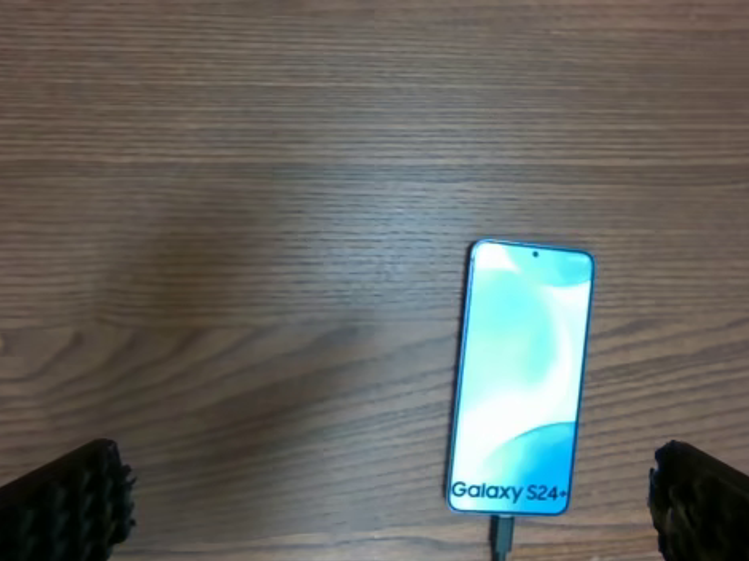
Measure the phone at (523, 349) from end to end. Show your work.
Actual size: about 15.6 cm
Opposite edges: (506, 513), (534, 245)
Size in pixels = sqrt((534 - 506)^2 + (513 - 245)^2) = 269 px
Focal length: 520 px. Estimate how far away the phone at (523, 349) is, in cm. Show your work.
Distance from the camera = focal length * actual size / size in pixels = 520 * 15.6 / 269 = 30.2 cm
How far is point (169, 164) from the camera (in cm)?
27.7
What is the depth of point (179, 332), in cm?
28.0
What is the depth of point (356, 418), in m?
0.295
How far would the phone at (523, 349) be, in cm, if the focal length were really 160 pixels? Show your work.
Distance from the camera = focal length * actual size / size in pixels = 160 * 15.6 / 269 = 9.3 cm
